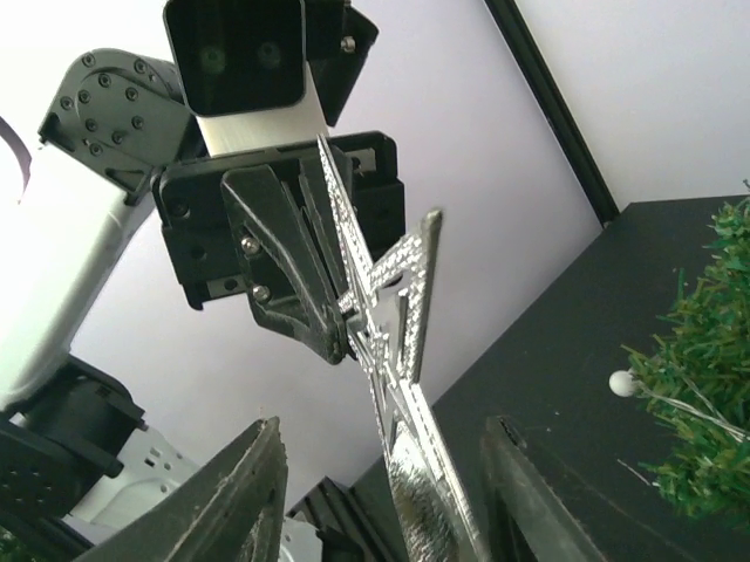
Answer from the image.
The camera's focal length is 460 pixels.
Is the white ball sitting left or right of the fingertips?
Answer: Right
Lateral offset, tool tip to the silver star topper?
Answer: 7 millimeters right
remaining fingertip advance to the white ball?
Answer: About 156 millimeters
